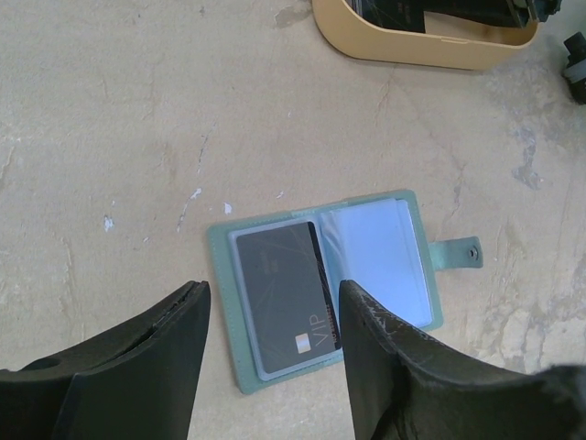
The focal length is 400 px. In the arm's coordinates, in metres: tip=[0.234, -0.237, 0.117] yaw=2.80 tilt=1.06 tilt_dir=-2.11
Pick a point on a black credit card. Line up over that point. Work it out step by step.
Black credit card: at (291, 318)
Where the gripper would land: (224, 294)
Error right in the image ~ 0.042 m
Error up in the image ~ -0.015 m
Image right, in the arm's axes = (cos(yaw), sin(yaw)) = (cos(2.80), sin(2.80)) = (-0.942, 0.335)
Image up, in the arm's axes = (-sin(yaw), cos(yaw)) = (-0.335, -0.942)
Move = error right * image right + error up * image up = 0.042 * (-0.942, 0.335) + (-0.015) * (-0.335, -0.942) = (-0.035, 0.028) m
Target = tip + move = (0.234, -0.237) + (-0.035, 0.028) = (0.199, -0.209) m
Distance to move = sqrt((-0.035)**2 + 0.028**2) = 0.045 m
Lined up already (within 0.02 m)? 0.045 >= 0.02, so no
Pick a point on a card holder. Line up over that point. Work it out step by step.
Card holder: at (377, 252)
Where the gripper would land: (224, 294)
Error right in the image ~ 0.105 m
Error up in the image ~ 0.030 m
Image right, in the arm's axes = (cos(yaw), sin(yaw)) = (cos(2.80), sin(2.80)) = (-0.942, 0.335)
Image up, in the arm's axes = (-sin(yaw), cos(yaw)) = (-0.335, -0.942)
Move = error right * image right + error up * image up = 0.105 * (-0.942, 0.335) + 0.030 * (-0.335, -0.942) = (-0.109, 0.007) m
Target = tip + move = (0.234, -0.237) + (-0.109, 0.007) = (0.125, -0.230) m
Distance to move = sqrt((-0.109)**2 + 0.007**2) = 0.109 m
Lined up already (within 0.02 m)? 0.109 >= 0.02, so no
